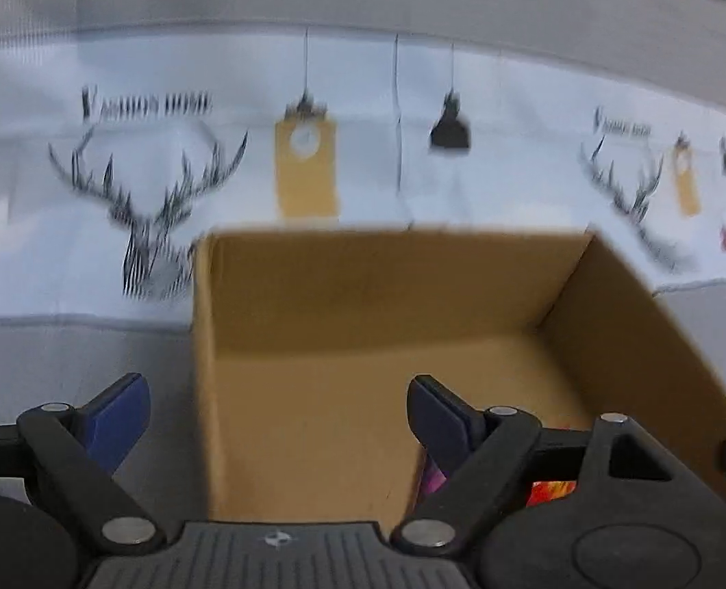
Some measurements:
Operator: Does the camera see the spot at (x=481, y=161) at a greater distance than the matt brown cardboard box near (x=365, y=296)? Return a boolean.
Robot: True
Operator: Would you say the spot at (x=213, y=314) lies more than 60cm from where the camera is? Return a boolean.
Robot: False
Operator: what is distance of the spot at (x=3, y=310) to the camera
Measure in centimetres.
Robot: 31.1cm or so.
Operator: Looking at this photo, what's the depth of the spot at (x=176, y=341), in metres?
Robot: I'd estimate 0.344m.
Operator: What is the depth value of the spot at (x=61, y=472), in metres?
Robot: 0.067m or so.
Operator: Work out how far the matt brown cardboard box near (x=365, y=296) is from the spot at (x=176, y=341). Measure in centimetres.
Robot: Best guess: 14.1cm.
